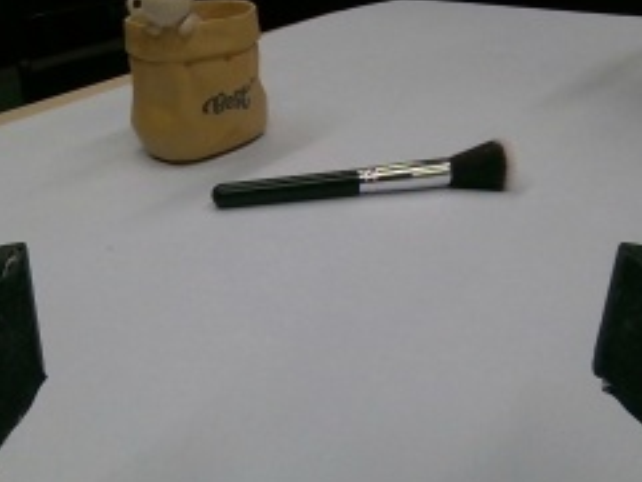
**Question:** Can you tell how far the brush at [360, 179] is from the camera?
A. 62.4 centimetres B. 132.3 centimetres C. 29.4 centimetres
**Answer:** C. 29.4 centimetres

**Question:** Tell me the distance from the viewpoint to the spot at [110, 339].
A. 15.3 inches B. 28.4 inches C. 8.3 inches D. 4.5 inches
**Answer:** C. 8.3 inches

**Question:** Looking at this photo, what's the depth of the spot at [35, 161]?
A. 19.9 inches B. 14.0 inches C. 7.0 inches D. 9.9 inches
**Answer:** B. 14.0 inches

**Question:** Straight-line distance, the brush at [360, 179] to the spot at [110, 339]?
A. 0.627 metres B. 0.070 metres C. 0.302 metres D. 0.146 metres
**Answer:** D. 0.146 metres

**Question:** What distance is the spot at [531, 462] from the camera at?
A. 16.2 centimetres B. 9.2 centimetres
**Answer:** A. 16.2 centimetres

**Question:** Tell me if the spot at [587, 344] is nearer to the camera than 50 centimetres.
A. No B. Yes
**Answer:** B. Yes

